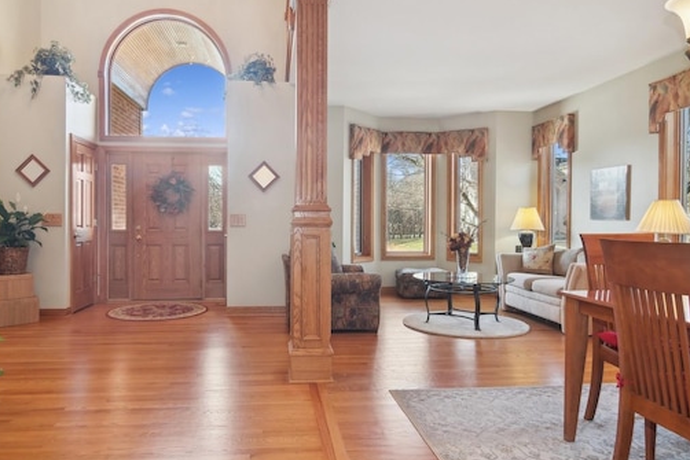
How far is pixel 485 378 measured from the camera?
3592mm

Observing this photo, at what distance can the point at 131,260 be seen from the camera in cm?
674

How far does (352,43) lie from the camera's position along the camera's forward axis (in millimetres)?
5002

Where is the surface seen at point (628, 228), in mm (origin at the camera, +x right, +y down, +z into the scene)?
(3090, -7, 5804)

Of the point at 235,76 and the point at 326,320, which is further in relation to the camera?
the point at 235,76

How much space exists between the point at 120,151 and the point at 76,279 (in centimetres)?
182

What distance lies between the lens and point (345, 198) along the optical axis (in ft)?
24.4

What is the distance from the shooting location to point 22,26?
20.6 feet

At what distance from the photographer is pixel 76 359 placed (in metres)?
3.86

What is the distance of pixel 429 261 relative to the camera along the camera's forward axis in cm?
827

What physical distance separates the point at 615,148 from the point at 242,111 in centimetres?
430

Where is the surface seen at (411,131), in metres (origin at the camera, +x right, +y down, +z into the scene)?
(1.04, -1.54, 8.23)

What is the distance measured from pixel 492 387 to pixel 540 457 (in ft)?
3.38

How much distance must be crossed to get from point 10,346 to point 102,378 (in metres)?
1.46

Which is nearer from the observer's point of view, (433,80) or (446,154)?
(433,80)

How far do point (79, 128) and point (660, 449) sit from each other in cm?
628

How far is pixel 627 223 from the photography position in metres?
5.84

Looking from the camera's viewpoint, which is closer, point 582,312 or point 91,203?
point 582,312

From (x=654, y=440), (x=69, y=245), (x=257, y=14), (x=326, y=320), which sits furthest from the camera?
(x=257, y=14)

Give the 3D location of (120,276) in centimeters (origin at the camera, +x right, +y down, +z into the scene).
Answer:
(-302, 63, 674)

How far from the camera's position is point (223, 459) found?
7.35 feet

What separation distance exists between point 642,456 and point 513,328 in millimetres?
2938

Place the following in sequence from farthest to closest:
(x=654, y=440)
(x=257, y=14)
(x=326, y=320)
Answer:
1. (x=257, y=14)
2. (x=326, y=320)
3. (x=654, y=440)
